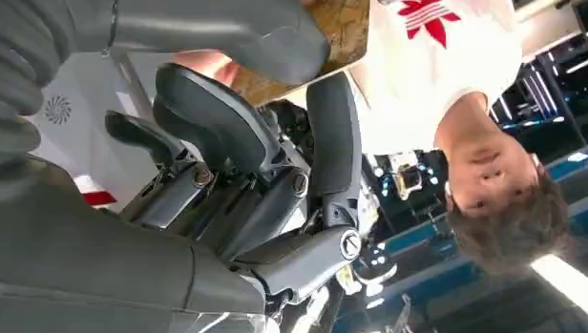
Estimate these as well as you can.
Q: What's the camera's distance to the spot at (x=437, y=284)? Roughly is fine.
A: ~4.0 m.
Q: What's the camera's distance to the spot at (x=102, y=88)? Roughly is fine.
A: ~1.5 m.
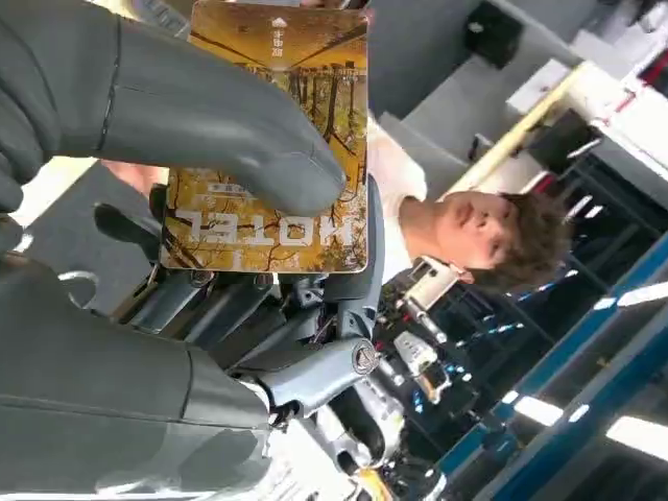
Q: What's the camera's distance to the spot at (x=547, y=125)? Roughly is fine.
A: ~2.9 m.
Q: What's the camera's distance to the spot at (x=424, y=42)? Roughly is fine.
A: ~2.7 m.
